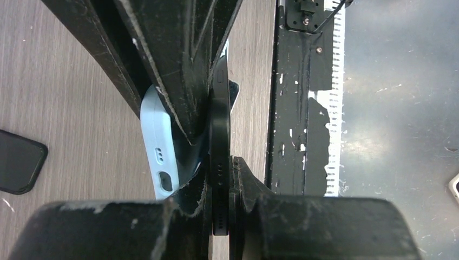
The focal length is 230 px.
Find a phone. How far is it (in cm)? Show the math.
Position in the image: (23, 151)
Opposite edges: (23, 137), (23, 193)
Span in the image = 193 − 137 = 56 px
Physical span ≈ 7.7 cm
Depth = focal length × physical span / span in the image = 230 × 7.7 / 56 = 31.6 cm
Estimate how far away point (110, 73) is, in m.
0.075
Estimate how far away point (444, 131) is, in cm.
46.1
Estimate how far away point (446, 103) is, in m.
0.465
